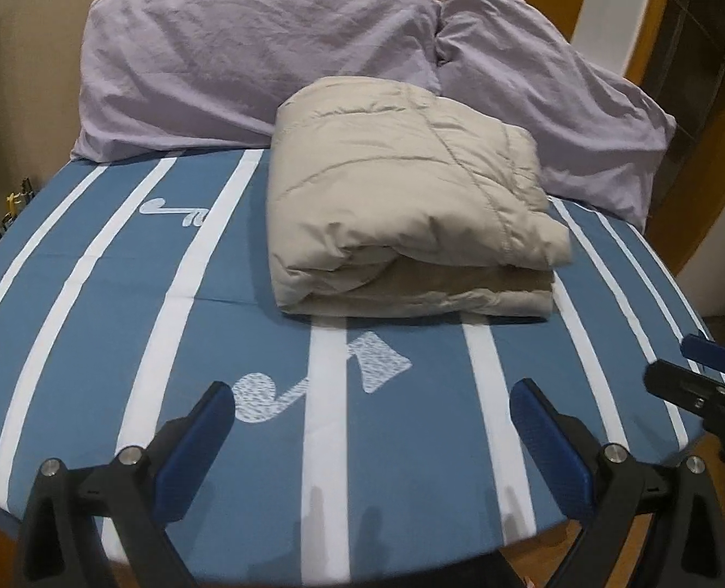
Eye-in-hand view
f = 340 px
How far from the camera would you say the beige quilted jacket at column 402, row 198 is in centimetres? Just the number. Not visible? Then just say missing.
21.7
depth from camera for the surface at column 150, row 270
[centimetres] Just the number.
26.5
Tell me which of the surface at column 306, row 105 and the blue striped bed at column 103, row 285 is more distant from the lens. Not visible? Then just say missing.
surface at column 306, row 105
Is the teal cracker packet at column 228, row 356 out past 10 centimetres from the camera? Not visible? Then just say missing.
missing
